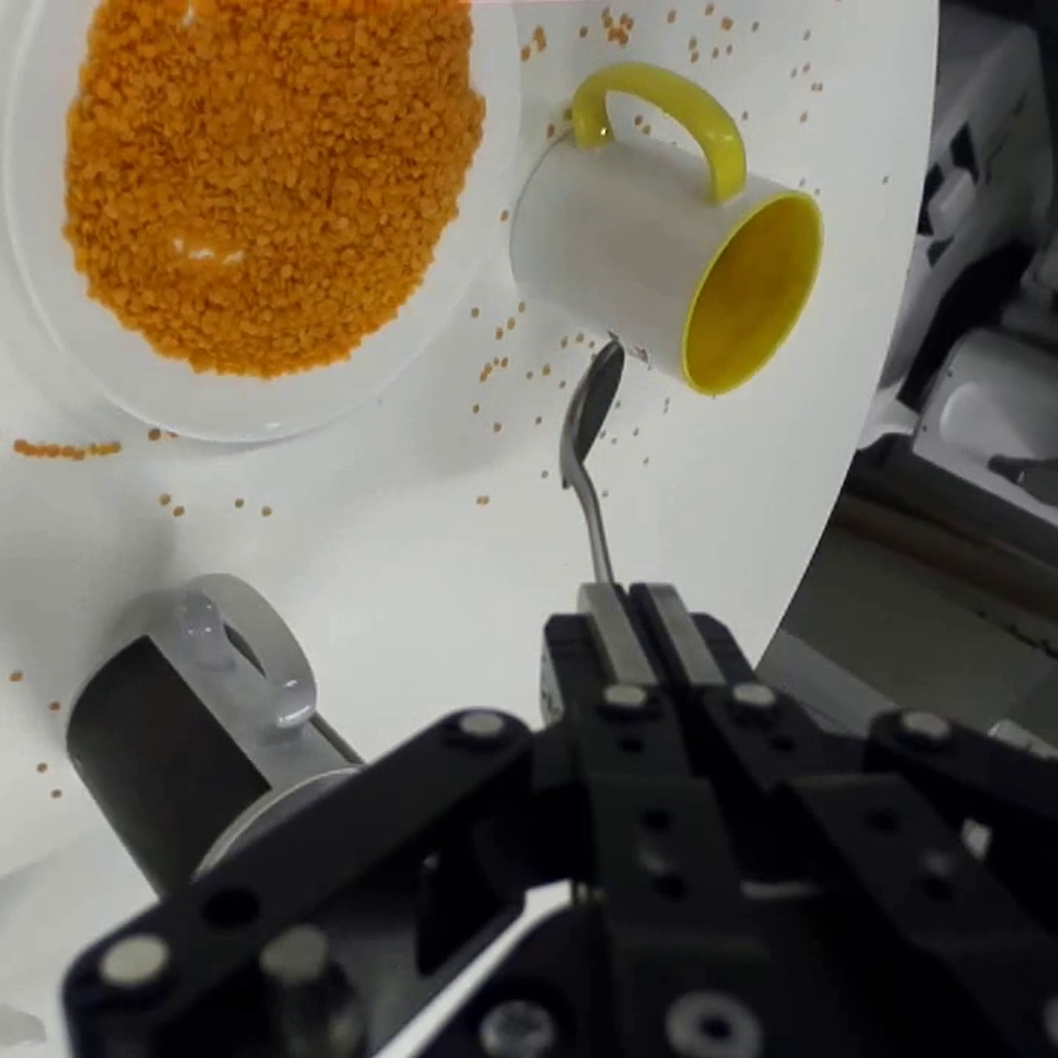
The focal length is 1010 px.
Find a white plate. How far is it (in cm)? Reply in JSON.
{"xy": [202, 406], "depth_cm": 34.1}
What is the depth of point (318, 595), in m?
0.45
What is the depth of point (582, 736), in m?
0.12
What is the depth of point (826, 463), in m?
0.77
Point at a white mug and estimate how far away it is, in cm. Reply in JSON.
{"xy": [672, 259], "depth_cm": 36.1}
